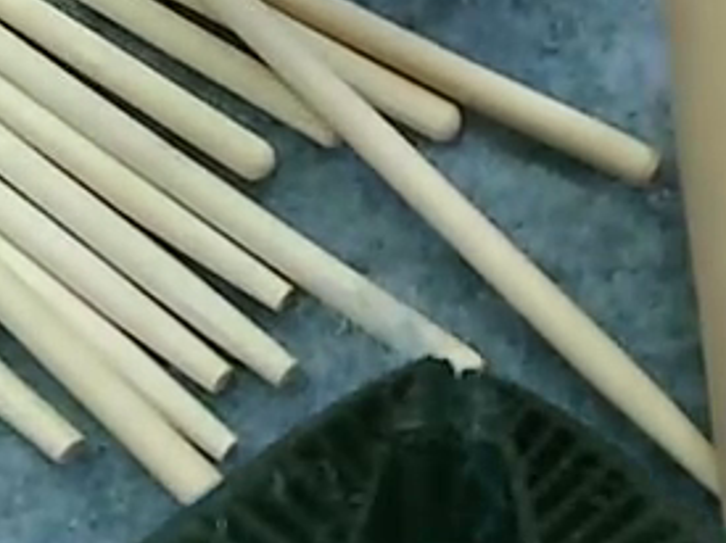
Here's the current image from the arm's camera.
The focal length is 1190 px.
How much farther than the spot at x=471, y=483 is the spot at x=576, y=162 from the camera? Around 4.2cm.
Estimate how far from the lens the chopsticks @ x=56, y=64 is. Around 17.3cm.
Which has the larger depth value, the spot at x=524, y=496 or the spot at x=524, y=204? The spot at x=524, y=204.
how far the chopsticks @ x=56, y=64 from the spot at x=286, y=417 Around 6.0cm.
What's the distance to the spot at x=286, y=417 from the camera position? Around 15.8cm.
Given the spot at x=6, y=483 and the spot at x=265, y=486, return the one farther from the camera. The spot at x=6, y=483.
Estimate how far the spot at x=471, y=483 lies from the spot at x=524, y=496 in the physical scene. Around 1.0cm.
For the log: distance between the spot at x=265, y=486 and the spot at x=576, y=162? Around 7.0cm.
